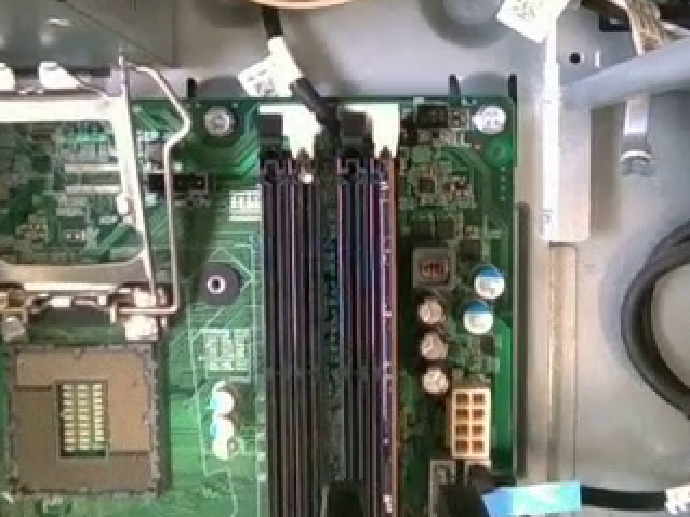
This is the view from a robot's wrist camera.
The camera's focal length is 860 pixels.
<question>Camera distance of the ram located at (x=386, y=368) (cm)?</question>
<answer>20.5 cm</answer>
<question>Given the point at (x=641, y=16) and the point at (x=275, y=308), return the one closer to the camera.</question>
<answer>The point at (x=641, y=16)</answer>
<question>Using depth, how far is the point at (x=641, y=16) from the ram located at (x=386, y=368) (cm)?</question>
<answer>10.0 cm</answer>
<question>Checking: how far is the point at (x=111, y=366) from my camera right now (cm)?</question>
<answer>23.1 cm</answer>
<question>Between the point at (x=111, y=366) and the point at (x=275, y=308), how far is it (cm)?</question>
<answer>4.8 cm</answer>
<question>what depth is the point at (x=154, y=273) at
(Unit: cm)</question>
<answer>21.9 cm</answer>
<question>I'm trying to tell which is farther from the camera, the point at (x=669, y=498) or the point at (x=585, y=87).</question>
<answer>The point at (x=669, y=498)</answer>
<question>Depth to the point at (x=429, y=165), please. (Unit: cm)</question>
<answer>22.7 cm</answer>
